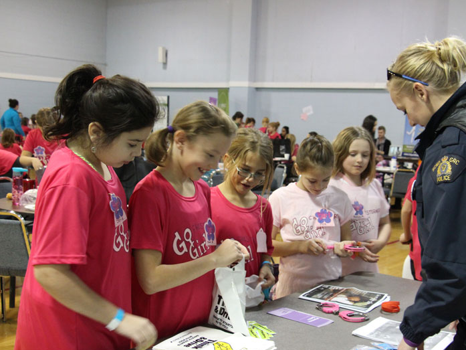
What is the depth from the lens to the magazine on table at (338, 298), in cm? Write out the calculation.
Opposite edges: (299, 296), (389, 299)
True size across the view ≈ 38.3 cm
Size in the image = √((389 - 299)² + (299 - 296)²) = 90 px
Focal length ≈ 470 px
Depth = focal length · true size / size in the image = 470 · 38.3 / 90 = 200.0 cm
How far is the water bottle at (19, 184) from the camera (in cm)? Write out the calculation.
Opposite edges: (19, 167), (18, 205)
True size across the view ≈ 30.1 cm
Size in the image = √((19 - 18)² + (205 - 167)²) = 38 px
Depth = focal length · true size / size in the image = 470 · 30.1 / 38 = 372.3 cm
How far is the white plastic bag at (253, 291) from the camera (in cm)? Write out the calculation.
Opposite edges: (254, 274), (255, 306)
True size across the view ≈ 12.2 cm
Size in the image = √((255 - 254)² + (306 - 274)²) = 32 px
Depth = focal length · true size / size in the image = 470 · 12.2 / 32 = 179.2 cm
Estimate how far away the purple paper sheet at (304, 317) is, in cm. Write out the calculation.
Opposite edges: (274, 310), (328, 324)
True size across the view ≈ 20.5 cm
Size in the image = √((328 - 274)² + (324 - 310)²) = 56 px
Depth = focal length · true size / size in the image = 470 · 20.5 / 56 = 172.1 cm
